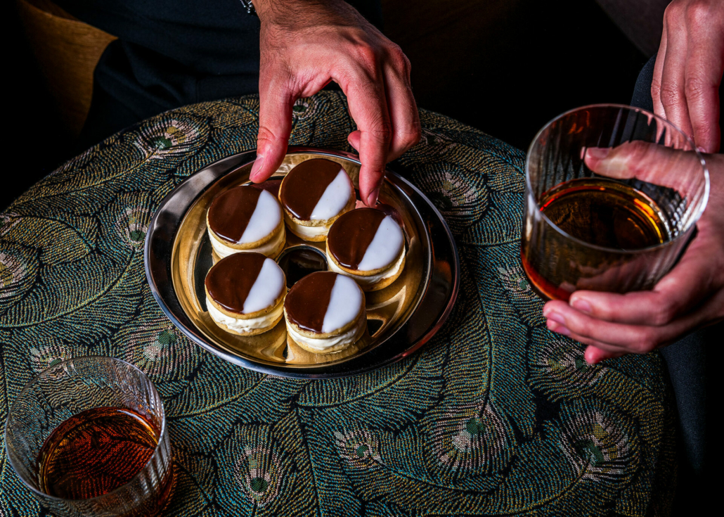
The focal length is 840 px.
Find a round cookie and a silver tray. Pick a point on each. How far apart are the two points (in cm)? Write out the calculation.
Round cookie: pixel (366, 248), depth ≈ 50.8 cm
Silver tray: pixel (271, 347), depth ≈ 49.6 cm
Difference across the image ≈ 8.1 cm
Depth difference = 50.8 − 49.6 = 1.2 cm
Total distance = √(difference across the image² + depth difference²) = √(8.1² + 1.2²) = 8.2 cm
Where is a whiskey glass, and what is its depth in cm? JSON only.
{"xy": [609, 204], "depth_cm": 42.7}
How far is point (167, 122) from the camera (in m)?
0.59
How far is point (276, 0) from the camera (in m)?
0.61
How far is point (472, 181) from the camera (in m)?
0.58
